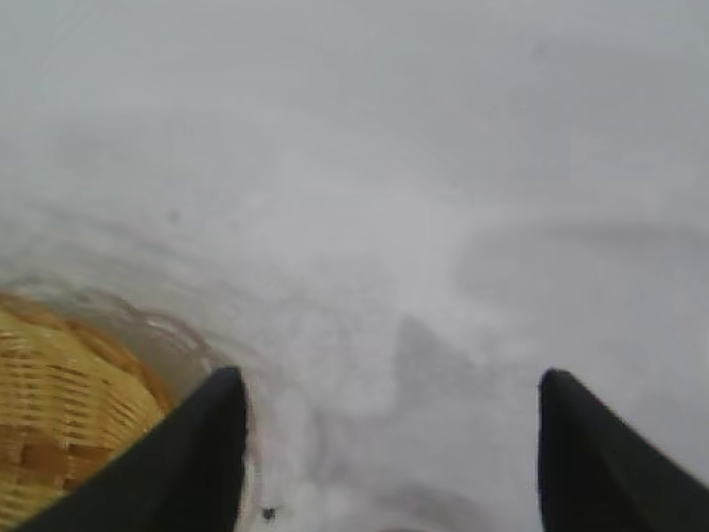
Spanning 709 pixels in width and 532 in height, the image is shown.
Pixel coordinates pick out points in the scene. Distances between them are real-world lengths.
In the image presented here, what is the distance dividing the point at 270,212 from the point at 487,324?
88 mm

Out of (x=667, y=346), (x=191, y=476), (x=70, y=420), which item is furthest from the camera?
(x=70, y=420)

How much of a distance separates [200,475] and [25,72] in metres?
0.256

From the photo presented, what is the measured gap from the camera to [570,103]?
0.755 feet

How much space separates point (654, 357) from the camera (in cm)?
21.4

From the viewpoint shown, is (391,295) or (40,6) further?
(40,6)

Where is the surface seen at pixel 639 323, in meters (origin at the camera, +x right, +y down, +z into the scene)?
(0.087, 0.018, 0.217)

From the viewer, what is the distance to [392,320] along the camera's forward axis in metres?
0.242

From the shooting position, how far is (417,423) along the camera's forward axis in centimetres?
23.6

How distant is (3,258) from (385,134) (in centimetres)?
16.1

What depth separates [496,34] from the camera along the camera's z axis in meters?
0.241

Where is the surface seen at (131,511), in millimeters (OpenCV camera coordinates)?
(-24, 26, 81)

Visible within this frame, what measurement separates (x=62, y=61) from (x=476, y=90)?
17.0 centimetres

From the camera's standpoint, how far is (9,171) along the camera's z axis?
0.980ft

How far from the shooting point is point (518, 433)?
225 millimetres

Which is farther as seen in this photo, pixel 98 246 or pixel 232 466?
pixel 98 246

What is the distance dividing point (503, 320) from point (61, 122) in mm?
191

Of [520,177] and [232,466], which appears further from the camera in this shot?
[520,177]

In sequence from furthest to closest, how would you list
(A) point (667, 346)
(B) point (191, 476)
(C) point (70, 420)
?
(C) point (70, 420) → (A) point (667, 346) → (B) point (191, 476)

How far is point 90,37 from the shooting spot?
29.4 cm

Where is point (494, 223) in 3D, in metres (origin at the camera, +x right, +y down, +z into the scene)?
(0.046, -0.014, 0.234)

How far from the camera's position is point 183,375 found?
0.264 meters

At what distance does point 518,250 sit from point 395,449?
76 millimetres
